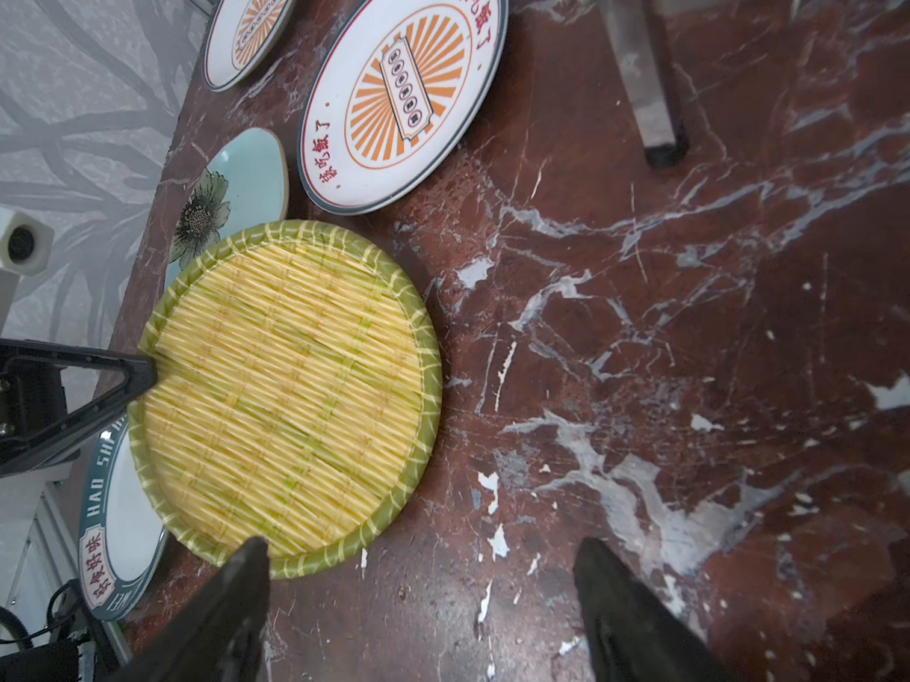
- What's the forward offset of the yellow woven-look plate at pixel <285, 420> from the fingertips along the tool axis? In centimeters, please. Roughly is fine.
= 12
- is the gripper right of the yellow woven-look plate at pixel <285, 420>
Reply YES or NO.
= YES
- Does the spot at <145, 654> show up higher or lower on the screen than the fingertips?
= lower
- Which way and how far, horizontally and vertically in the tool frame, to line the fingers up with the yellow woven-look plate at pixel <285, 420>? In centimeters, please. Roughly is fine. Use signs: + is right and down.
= [-8, 6]
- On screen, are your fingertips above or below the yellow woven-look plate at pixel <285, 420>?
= below
